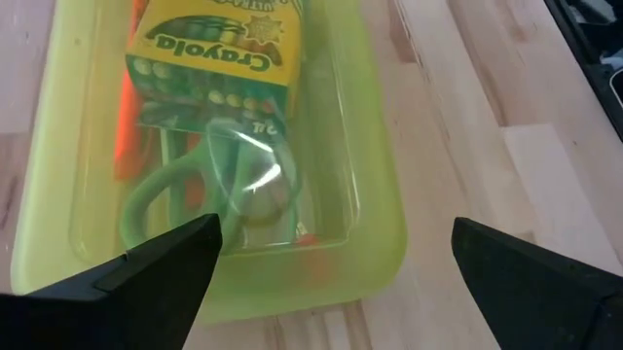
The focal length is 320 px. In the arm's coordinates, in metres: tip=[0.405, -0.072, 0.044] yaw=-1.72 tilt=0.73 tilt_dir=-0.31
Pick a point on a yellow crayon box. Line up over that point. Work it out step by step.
Yellow crayon box: pixel (215, 49)
Going straight down, the gripper lands at: (319, 252)
Gap right in the image ≈ -0.054 m
Gap up in the image ≈ 0.083 m
Image right, in the arm's axes = (cos(yaw), sin(yaw)) = (cos(-1.72), sin(-1.72)) = (-0.149, -0.989)
Image up, in the arm's axes = (-sin(yaw), cos(yaw)) = (0.989, -0.149)
Move = gap right × image right + gap up × image up = -0.054 × (-0.149, -0.989) + 0.083 × (0.989, -0.149) = (0.090, 0.041) m
New position = tip + move = (0.405, -0.072) + (0.090, 0.041) = (0.495, -0.031) m
Length of the move = √(0.090² + 0.041²) = 0.099 m
Lined up before moving (within 0.02 m)? 0.099 ≥ 0.02, so no
